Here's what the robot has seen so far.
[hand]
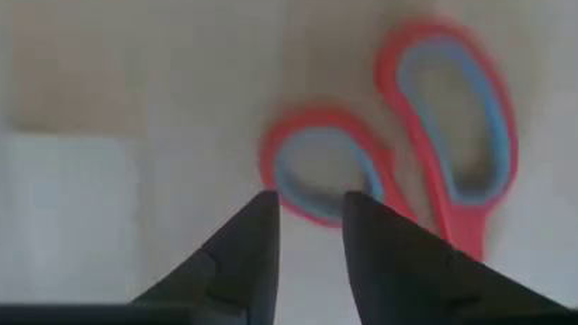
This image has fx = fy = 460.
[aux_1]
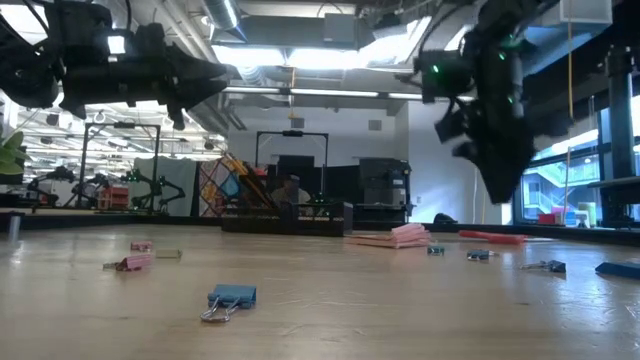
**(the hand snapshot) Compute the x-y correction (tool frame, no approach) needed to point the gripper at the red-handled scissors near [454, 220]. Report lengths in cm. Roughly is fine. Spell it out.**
Right by six centimetres, down by three centimetres.

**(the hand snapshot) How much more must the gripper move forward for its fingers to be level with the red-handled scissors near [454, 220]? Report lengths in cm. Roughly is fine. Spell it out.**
Four centimetres.

